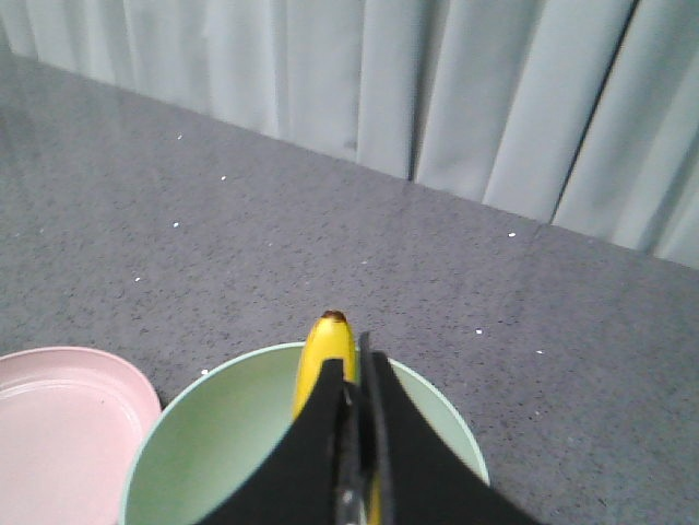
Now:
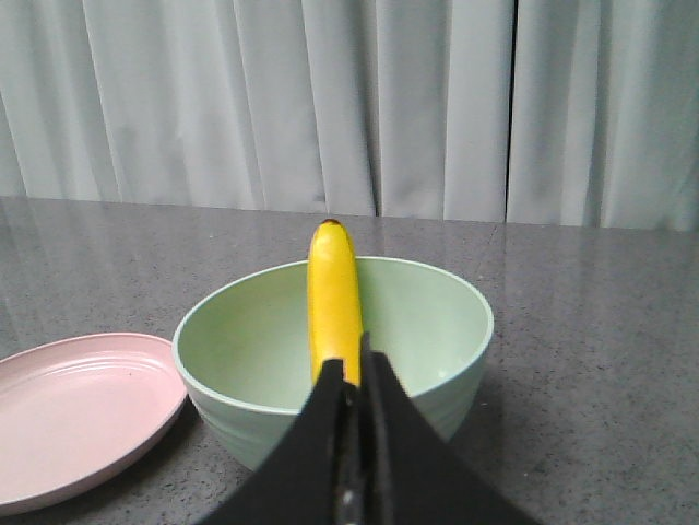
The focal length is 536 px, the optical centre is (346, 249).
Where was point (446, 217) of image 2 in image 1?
[486, 201]
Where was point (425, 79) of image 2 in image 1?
[500, 39]
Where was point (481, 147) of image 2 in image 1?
[547, 137]
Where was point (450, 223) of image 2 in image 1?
[488, 212]
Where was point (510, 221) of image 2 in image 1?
[556, 224]
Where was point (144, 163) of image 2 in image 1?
[162, 58]
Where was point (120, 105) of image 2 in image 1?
out of view
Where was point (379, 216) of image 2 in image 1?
[412, 181]
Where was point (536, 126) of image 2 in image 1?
[621, 130]
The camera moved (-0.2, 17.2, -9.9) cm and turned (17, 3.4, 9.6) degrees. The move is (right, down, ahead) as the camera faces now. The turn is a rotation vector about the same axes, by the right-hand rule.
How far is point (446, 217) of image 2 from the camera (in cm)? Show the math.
Match in image 1: (486, 201)
Lens distortion: small
Corrected for the turn = (486, 201) rotated by (-17, -3.4, -9.6) degrees = (457, 340)
Disparity in y = 340 − 217 = 123 px
Pixels from centre = 340 − 249 = 91 px
Depth = (focal length × move down − pixels from centre × move ahead) / disparity = (536 × 17.2 − 91 × (-9.9)) / 123 = (9219.2 − (-900.9)) / 123 = 10120.1 / 123 = 82.3 cm
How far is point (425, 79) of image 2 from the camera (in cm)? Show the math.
Match in image 1: (500, 39)
Lens distortion: small
Corrected for the turn = (500, 39) rotated by (-17, -3.4, -9.6) degrees = (435, 191)
Disparity in y = 191 − 79 = 112 px
Pixels from centre = 191 − 249 = -58 px
Depth = (focal length × move down − pixels from centre × move ahead) / disparity = (536 × 17.2 − (-58) × (-9.9)) / 112 = (9219.2 − 574.2) / 112 = 8645 / 112 = 77.2 cm
